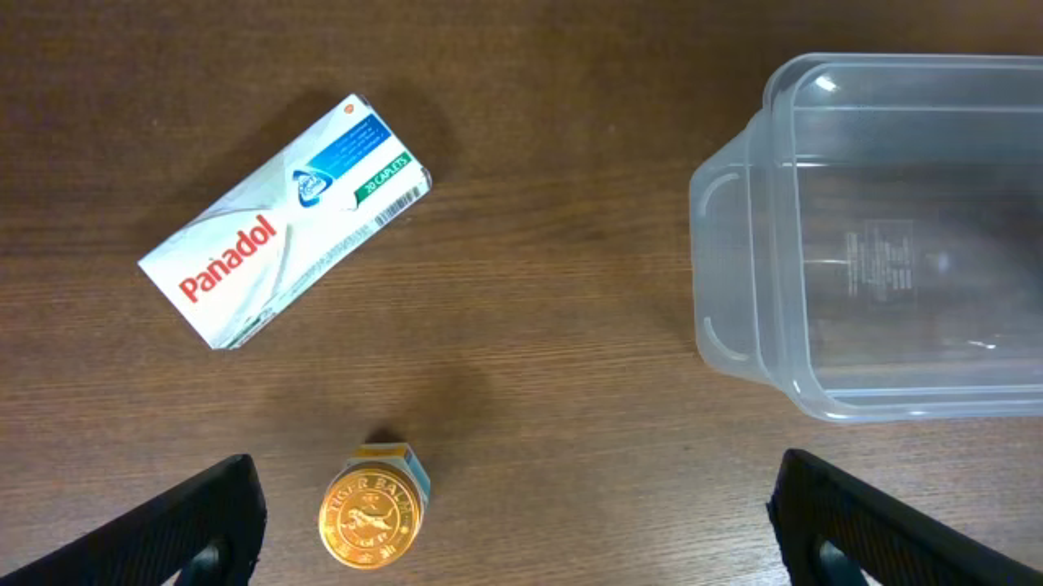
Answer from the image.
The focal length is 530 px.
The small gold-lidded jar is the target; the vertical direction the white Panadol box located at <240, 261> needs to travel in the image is down.
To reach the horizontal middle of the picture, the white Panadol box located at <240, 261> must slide right.
